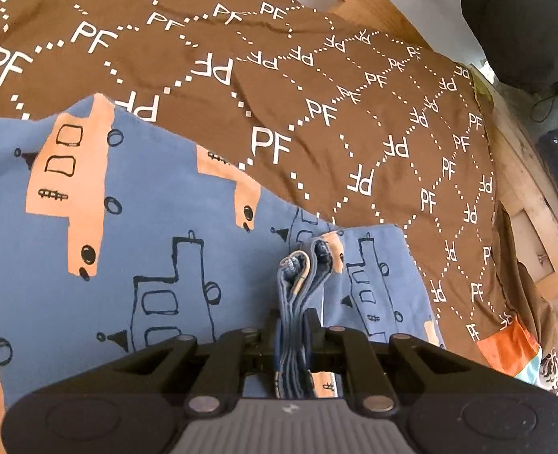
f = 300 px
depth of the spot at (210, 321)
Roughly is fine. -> 13 centimetres
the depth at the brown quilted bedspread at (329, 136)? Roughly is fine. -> 23 centimetres
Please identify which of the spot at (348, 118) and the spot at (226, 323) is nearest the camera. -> the spot at (226, 323)
